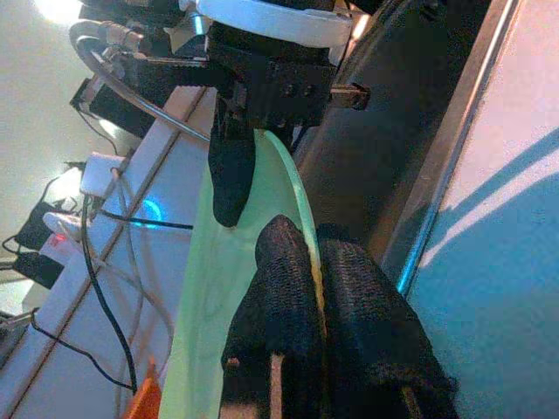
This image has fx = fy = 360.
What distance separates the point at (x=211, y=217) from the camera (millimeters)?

241

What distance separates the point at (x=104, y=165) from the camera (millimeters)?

556

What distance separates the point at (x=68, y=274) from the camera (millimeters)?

541

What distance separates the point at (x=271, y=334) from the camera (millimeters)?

61

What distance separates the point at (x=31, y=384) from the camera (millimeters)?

520

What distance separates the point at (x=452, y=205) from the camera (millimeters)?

157

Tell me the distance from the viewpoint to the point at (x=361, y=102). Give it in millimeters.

219

